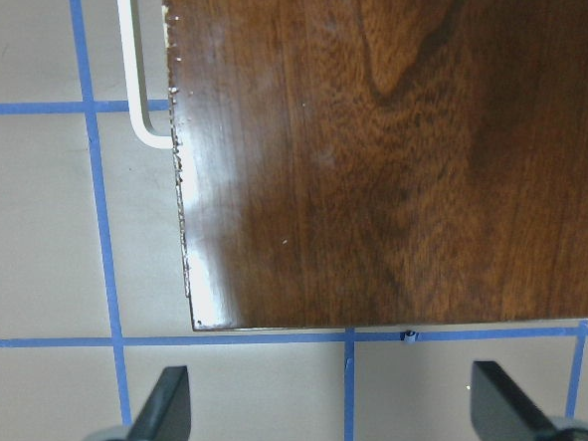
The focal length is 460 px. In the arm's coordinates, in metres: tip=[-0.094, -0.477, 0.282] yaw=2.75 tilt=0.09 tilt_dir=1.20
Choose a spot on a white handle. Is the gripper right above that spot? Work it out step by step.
White handle: at (133, 66)
Where the gripper would land: (316, 289)
Gap right in the image ~ -0.108 m
Gap up in the image ~ 0.120 m
Image right, in the arm's axes = (cos(yaw), sin(yaw)) = (cos(2.75), sin(2.75)) = (-0.924, 0.382)
Image up, in the arm's axes = (-sin(yaw), cos(yaw)) = (-0.382, -0.924)
Move = gap right * image right + gap up * image up = -0.108 * (-0.924, 0.382) + 0.120 * (-0.382, -0.924) = (0.054, -0.152) m
Goal = tip + move = (-0.094, -0.477) + (0.054, -0.152) = (-0.040, -0.629) m
Length of the move = sqrt(0.054**2 + (-0.152)**2) = 0.161 m
Lined up (within 0.02 m)? 0.161 >= 0.02, so no
